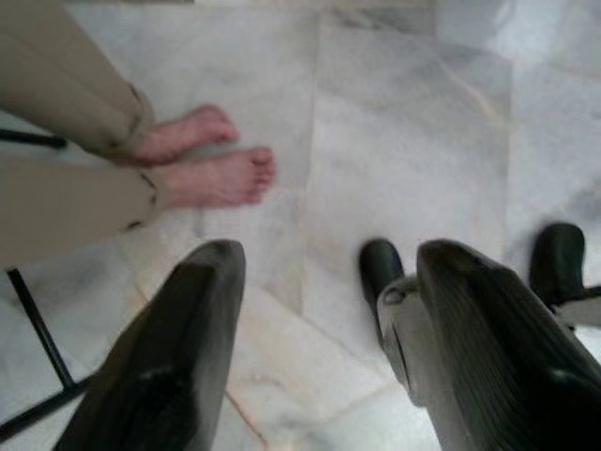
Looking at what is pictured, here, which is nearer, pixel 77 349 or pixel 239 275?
pixel 239 275

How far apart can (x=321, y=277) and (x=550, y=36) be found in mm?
558

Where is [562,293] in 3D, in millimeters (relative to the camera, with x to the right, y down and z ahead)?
(383, 99, 558)

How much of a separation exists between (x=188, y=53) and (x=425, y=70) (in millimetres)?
426

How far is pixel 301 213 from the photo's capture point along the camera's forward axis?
66.3 centimetres

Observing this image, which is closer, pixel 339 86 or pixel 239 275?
pixel 239 275

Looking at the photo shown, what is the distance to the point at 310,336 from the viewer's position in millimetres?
656

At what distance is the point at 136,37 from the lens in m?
0.71

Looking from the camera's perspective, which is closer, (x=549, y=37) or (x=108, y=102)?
(x=108, y=102)

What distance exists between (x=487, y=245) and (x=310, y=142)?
1.132 ft

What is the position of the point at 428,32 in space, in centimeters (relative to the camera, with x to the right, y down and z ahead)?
(21.6, -33.2, 64.9)

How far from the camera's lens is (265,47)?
0.68 m

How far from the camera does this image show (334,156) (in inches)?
25.97

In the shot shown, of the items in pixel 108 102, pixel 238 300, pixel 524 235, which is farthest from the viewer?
pixel 524 235

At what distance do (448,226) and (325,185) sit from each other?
0.715ft

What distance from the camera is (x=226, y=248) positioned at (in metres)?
0.09

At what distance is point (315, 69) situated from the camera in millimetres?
667

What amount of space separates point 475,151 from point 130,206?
0.55 m

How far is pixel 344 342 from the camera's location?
2.132 feet

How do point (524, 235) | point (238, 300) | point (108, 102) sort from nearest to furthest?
1. point (238, 300)
2. point (108, 102)
3. point (524, 235)

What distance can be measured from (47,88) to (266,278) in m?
0.41

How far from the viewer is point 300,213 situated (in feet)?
2.18

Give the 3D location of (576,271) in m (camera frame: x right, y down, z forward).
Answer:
(0.422, 0.069, 0.584)
